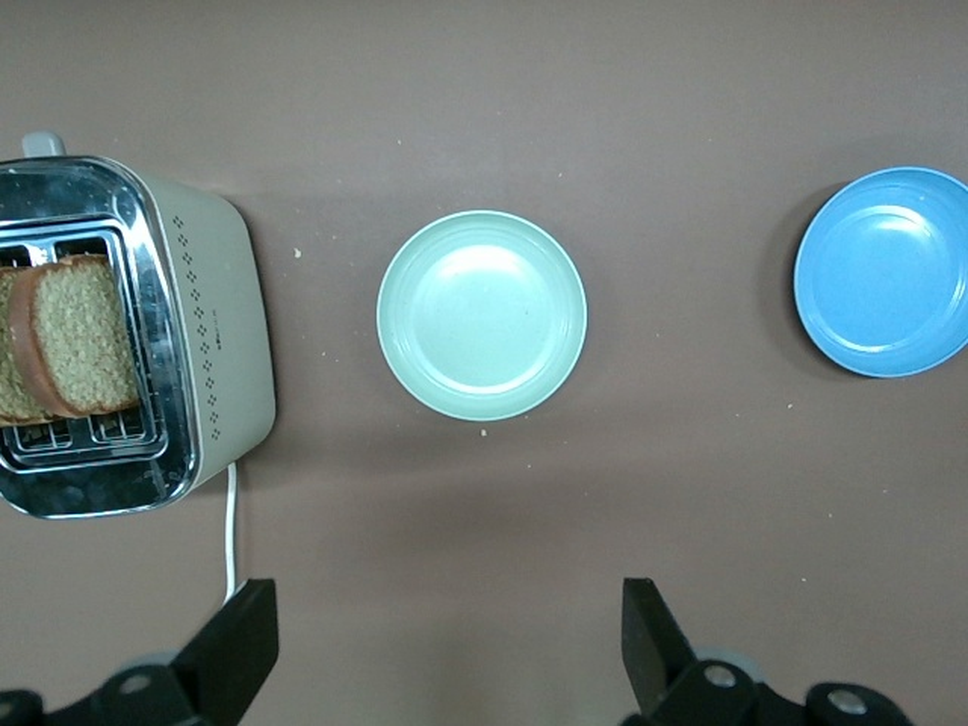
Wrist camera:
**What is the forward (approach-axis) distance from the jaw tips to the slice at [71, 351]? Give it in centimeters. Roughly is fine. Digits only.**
22

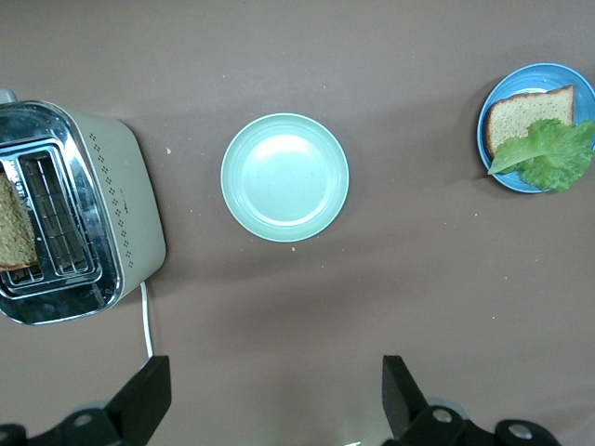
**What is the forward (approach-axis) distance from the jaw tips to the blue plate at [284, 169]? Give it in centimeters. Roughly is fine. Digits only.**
42

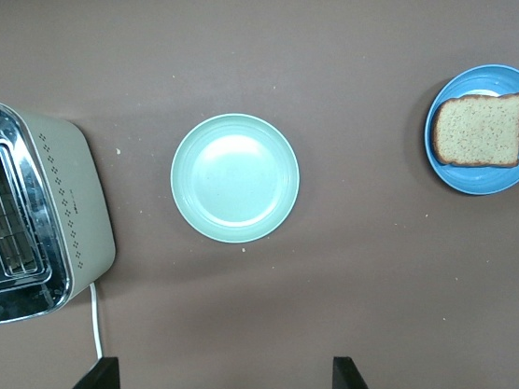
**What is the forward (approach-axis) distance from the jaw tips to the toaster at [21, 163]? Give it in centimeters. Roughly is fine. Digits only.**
24

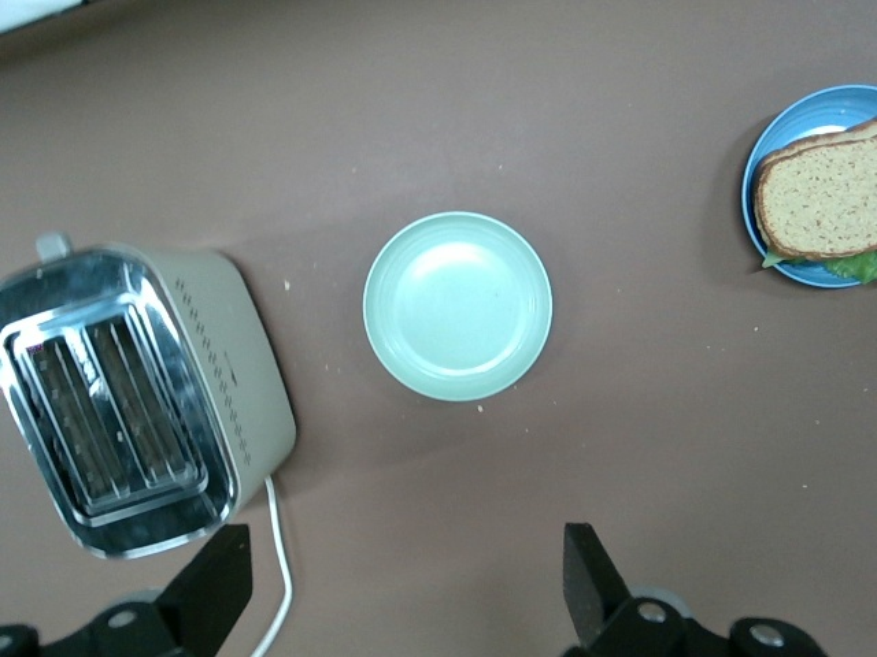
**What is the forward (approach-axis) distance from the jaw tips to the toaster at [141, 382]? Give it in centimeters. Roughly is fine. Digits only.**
27

